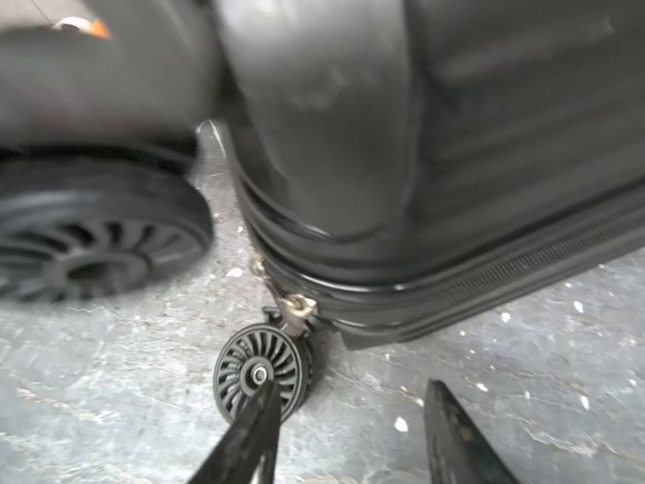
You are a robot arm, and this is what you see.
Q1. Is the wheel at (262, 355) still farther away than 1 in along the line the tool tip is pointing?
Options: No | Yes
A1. Yes

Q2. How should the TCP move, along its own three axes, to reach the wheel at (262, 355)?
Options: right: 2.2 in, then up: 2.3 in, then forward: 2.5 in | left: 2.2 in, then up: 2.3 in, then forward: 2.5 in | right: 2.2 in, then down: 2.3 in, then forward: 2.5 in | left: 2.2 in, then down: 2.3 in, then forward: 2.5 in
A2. left: 2.2 in, then down: 2.3 in, then forward: 2.5 in

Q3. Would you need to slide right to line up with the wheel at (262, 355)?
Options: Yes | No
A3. No

